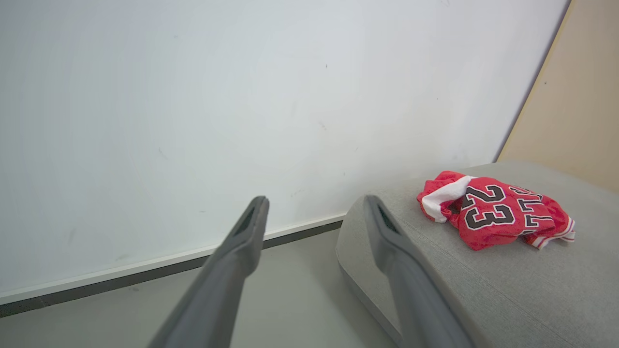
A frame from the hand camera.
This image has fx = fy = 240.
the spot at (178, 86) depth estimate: 19.0 inches
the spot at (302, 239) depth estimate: 35.3 inches
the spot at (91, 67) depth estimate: 15.7 inches
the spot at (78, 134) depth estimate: 17.0 inches
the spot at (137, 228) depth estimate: 22.4 inches
